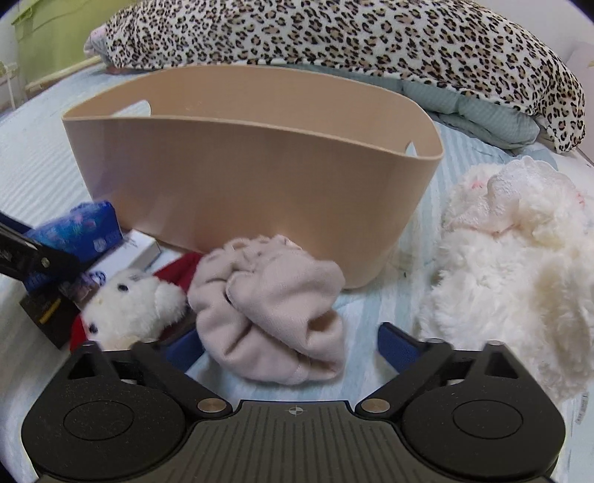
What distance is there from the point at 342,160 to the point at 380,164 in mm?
18

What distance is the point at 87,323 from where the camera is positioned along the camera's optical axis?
116 millimetres

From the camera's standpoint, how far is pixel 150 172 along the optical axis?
0.489 feet

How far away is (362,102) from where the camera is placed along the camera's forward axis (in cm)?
25.6

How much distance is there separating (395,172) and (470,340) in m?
0.100

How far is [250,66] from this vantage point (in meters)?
0.257

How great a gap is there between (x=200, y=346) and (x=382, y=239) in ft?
0.385

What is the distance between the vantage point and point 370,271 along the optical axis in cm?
18.5

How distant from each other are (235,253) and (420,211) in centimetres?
22.7

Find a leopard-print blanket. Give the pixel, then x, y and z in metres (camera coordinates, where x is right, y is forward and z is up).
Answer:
[334,37], at (0.082, 0.443, 0.473)

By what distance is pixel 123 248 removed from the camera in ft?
0.615

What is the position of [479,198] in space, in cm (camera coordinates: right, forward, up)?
(14.1, 17.6, 4.9)

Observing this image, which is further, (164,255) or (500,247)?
(164,255)

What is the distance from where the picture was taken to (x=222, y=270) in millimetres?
136

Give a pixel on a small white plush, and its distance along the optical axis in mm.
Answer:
(130, 301), 129 mm

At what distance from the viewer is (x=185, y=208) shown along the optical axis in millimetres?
167

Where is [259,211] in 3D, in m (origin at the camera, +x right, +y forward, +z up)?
(-0.020, 0.154, 0.028)

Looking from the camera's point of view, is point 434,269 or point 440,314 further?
point 434,269

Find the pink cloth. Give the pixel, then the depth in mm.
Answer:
(270, 308), 112 mm
